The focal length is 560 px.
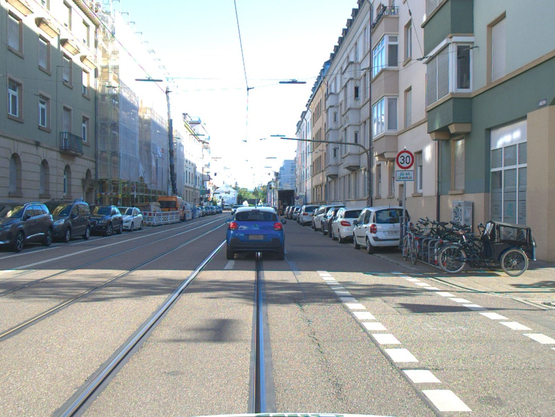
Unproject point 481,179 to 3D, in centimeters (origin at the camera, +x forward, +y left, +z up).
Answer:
(1962, -714, 97)

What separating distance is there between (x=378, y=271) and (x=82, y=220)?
56.9 feet

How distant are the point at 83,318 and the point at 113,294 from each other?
2022 mm

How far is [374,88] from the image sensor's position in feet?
111

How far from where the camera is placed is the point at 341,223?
25.1 meters

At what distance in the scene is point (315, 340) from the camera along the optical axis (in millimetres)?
6425

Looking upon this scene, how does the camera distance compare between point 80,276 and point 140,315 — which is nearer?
point 140,315

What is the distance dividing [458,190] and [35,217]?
1612cm

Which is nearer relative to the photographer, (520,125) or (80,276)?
(80,276)

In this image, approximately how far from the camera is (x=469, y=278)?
39.6 ft

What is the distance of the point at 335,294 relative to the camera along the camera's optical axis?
979 centimetres

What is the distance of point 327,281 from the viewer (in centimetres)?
1135

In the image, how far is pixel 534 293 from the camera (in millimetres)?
10093

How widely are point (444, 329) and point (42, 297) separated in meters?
6.32

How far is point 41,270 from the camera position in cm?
1314

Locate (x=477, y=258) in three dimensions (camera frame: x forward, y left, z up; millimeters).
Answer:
(13188, -4675, -1119)

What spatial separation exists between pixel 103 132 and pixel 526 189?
35899 millimetres

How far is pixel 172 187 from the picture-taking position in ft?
220

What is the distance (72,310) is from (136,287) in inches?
90.1

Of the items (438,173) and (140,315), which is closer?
(140,315)

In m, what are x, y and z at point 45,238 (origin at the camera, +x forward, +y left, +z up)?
(22.12, 9.19, -1.15)

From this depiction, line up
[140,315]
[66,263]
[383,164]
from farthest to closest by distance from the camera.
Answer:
[383,164] > [66,263] > [140,315]

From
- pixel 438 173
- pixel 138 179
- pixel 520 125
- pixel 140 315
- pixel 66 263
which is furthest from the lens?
pixel 138 179
